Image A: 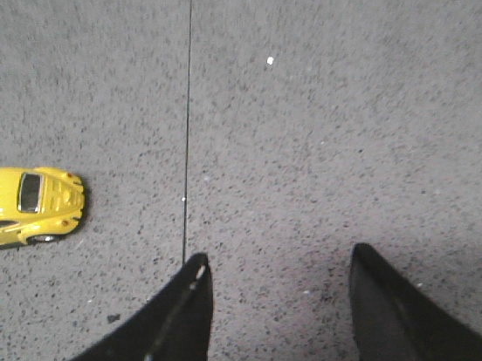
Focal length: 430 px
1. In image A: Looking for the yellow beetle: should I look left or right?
Left
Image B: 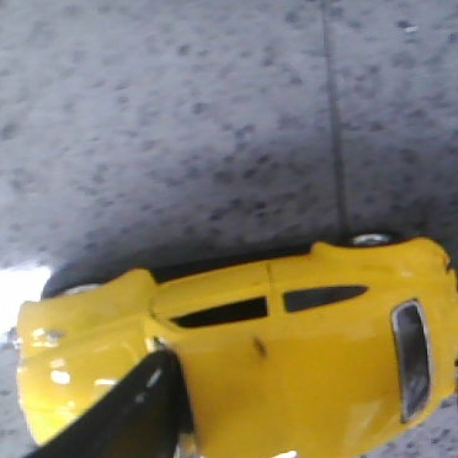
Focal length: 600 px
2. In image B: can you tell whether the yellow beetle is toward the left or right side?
Right
